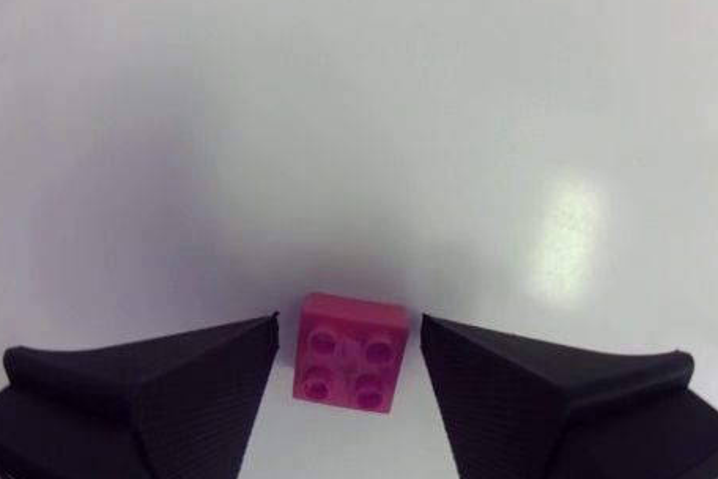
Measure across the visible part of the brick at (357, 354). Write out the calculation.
Physical size ≈ 3.0 cm
Endpoints: (297, 344), (401, 362)
Size in pixels = √((401 − 297)² + (362 − 344)²) = 106 px
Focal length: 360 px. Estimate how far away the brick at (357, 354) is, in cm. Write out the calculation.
Distance = focal length × physical size / size in pixels = 360 × 3.0 / 106 = 10.2 cm
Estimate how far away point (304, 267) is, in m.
0.117
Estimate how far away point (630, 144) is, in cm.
10.5
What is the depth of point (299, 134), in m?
0.113
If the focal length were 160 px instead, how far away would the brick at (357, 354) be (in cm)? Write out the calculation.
Distance = focal length × physical size / size in pixels = 160 × 3.0 / 106 = 4.5 cm
